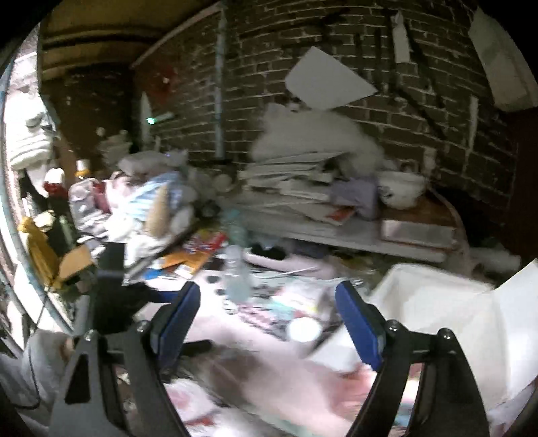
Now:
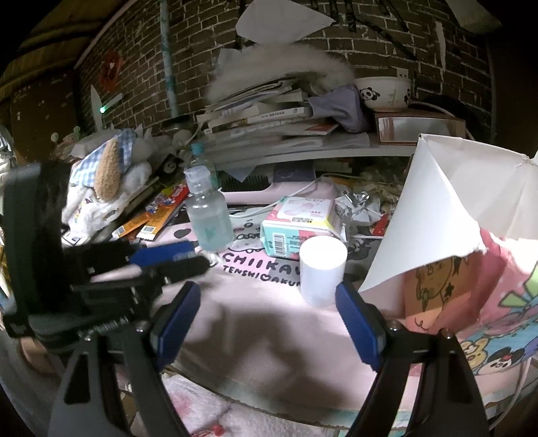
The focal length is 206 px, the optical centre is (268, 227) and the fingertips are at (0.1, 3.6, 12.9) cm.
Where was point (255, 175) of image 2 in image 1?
[277, 246]
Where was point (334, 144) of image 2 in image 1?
[344, 235]
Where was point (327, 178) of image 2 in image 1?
[333, 258]
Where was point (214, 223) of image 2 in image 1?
[239, 286]
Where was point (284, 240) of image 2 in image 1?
[284, 311]
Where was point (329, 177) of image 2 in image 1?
[336, 257]
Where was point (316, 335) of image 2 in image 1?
[291, 375]
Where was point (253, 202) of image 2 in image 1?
[272, 267]
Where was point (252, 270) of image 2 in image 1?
[259, 324]
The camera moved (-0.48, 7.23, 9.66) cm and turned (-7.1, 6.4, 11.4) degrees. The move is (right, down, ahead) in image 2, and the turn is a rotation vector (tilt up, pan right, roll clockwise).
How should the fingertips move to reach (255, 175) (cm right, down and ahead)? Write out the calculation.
Match in image 1: (277, 246)
Lens distortion: small
Corrected for the turn = (277, 246) rotated by (7.1, -6.4, -11.4) degrees = (255, 221)
Shift in y = 221 - 175 = 46 px
Pixels from centre = 221 - 227 = -6 px
Depth = (focal length * move down - pixels from centre * move ahead) / shift = (206 * 7.23 - (-6) * 9.66) / 46 = (1489.38 - (-57.96)) / 46 = 1547.34 / 46 = 33.6 cm
Right of the camera ~ -2.2 cm
Down from the camera ~ -8.7 cm
From the fingertips = (right, down, depth) - fingertips = (-2.2, -8.7, 33.6) - (0.1, 3.6, 12.9) = (-2.3, -12.3, 20.7) cm
Between the fingers? no
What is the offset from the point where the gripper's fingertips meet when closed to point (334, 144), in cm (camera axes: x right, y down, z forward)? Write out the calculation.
Match in image 1: (344, 235)
Lens distortion: too large to triangulate
Depth by eye ~ 29.0 cm
Right of the camera ~ 10.1 cm
Down from the camera ~ -12.9 cm
From the fingertips = (right, down, depth) - fingertips = (10.1, -12.9, 29.0) - (0.1, 3.6, 12.9) = (10.0, -16.5, 16.1) cm
Between the fingers? no
